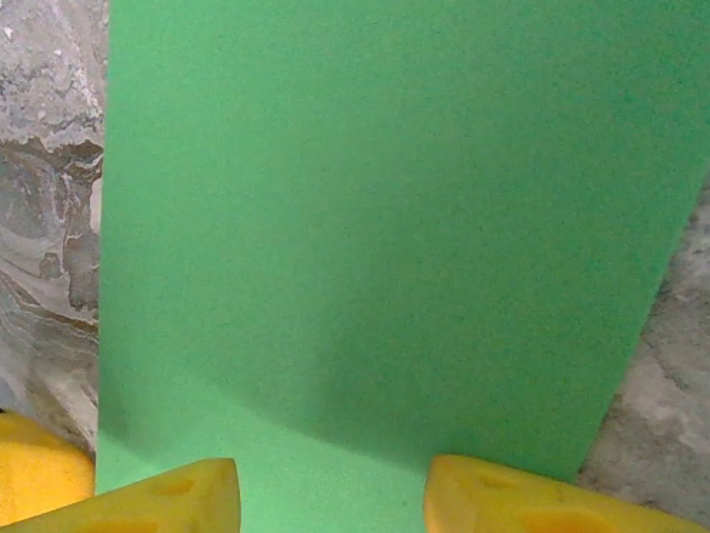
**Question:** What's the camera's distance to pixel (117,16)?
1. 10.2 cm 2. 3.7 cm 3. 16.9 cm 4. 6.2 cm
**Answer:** 1. 10.2 cm

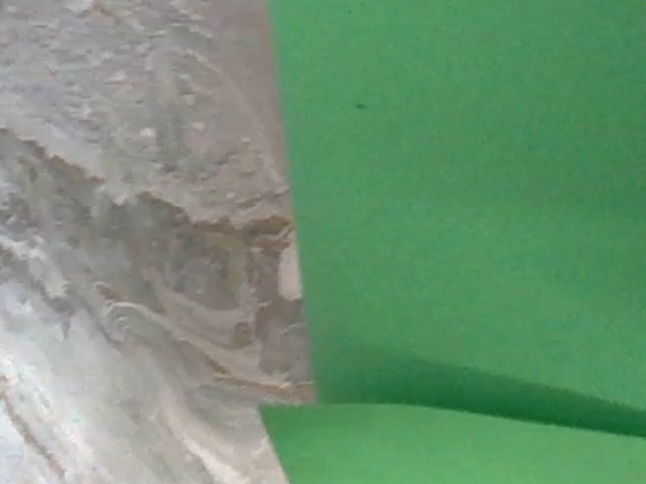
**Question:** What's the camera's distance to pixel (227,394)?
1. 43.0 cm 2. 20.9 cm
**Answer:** 2. 20.9 cm

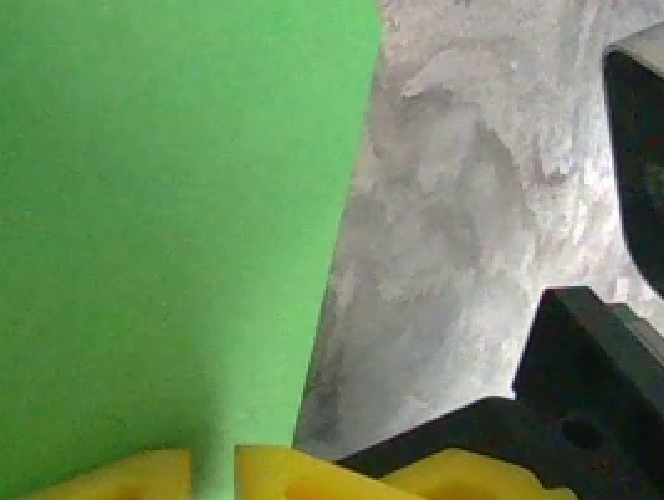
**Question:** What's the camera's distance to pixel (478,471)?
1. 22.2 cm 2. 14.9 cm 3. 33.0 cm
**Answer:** 2. 14.9 cm

